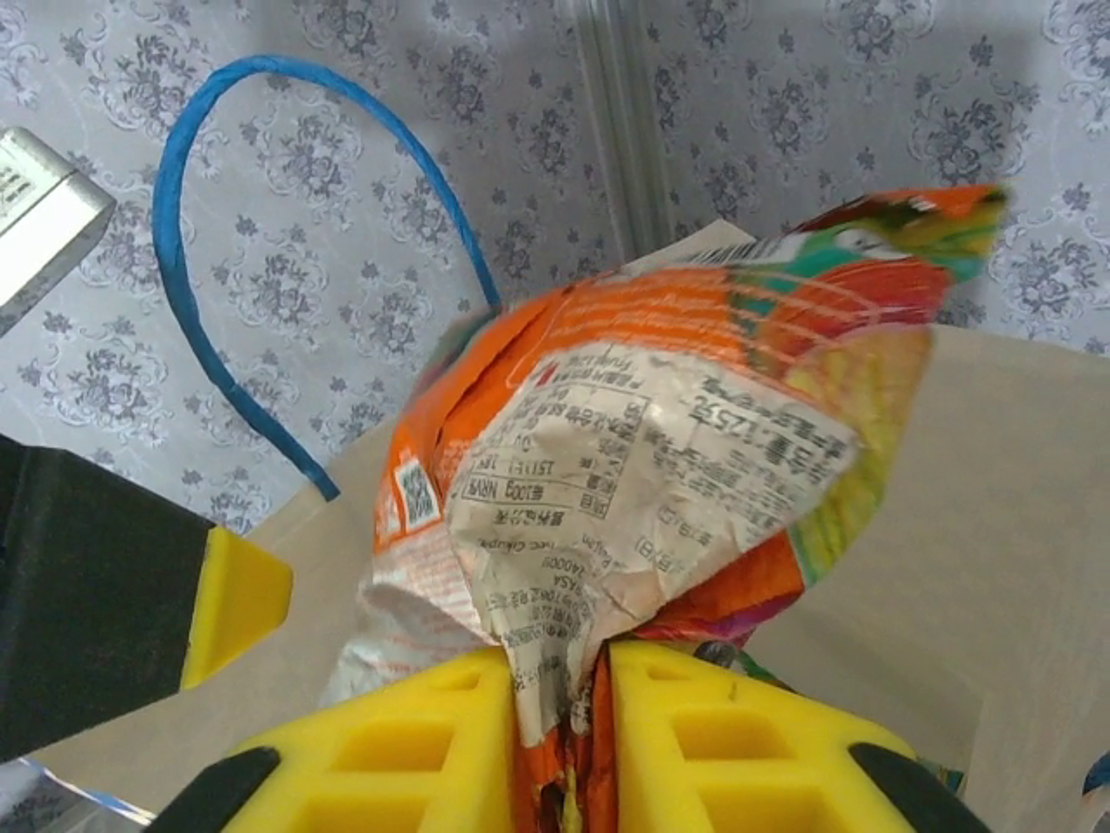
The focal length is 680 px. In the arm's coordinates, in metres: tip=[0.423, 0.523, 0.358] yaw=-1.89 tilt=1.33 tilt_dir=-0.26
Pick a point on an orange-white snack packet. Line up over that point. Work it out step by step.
Orange-white snack packet: at (642, 460)
Going straight down, the gripper lands at: (565, 673)
Offset right in the picture ≈ 0.016 m
Offset up in the picture ≈ 0.011 m
Picture right, in the arm's axes = (cos(yaw), sin(yaw)) = (cos(-1.89), sin(-1.89)) = (-0.314, -0.949)
Picture up, in the arm's axes = (-sin(yaw), cos(yaw)) = (0.949, -0.314)
Move = offset right × picture right + offset up × picture up = 0.016 × (-0.314, -0.949) + 0.011 × (0.949, -0.314) = (0.005, -0.019) m
Goal = tip + move = (0.423, 0.523) + (0.005, -0.019) = (0.428, 0.504) m
Distance to move = √(0.005² + (-0.019)²) = 0.01965 m
Already lined up (within 0.02 m)? 0.01965 < 0.02, so yes
